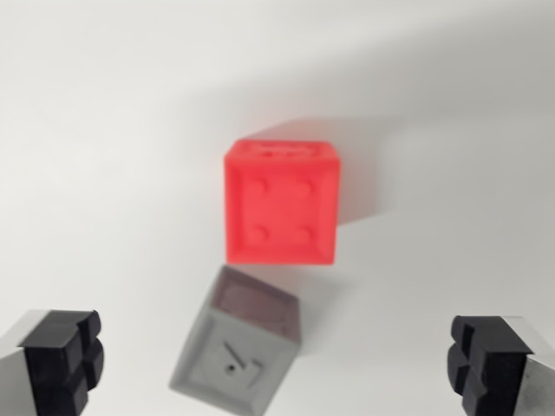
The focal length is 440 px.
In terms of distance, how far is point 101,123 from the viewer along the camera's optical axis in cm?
24.9

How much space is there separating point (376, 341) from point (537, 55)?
0.630ft

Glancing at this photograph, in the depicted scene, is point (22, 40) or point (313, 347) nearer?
point (22, 40)

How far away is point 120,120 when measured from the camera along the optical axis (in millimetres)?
248

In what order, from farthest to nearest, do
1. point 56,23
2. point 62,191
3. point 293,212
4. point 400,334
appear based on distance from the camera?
point 400,334
point 62,191
point 56,23
point 293,212

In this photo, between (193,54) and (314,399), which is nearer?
(193,54)

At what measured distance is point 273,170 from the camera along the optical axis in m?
0.20

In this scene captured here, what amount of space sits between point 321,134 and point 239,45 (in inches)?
2.56

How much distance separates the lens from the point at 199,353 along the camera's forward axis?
0.23 meters

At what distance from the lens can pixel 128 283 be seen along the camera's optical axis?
0.914 feet

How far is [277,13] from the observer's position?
0.758ft

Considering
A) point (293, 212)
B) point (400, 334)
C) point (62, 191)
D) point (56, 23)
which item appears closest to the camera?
point (293, 212)

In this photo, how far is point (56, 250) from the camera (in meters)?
0.27

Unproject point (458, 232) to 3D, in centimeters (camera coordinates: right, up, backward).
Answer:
(10.5, -1.4, -26.6)

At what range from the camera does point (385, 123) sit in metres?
0.25

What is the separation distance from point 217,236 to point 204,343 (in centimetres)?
6.6

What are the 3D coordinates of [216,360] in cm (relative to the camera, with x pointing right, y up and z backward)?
(-3.6, -8.0, -23.4)

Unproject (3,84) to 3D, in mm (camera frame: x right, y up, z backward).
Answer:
(-155, 69, -243)

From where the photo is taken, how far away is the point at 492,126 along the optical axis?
24.8cm

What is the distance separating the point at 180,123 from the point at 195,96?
0.057 feet

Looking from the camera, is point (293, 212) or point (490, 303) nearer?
point (293, 212)

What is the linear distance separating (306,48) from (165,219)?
128 mm

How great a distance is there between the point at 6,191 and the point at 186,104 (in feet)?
0.40
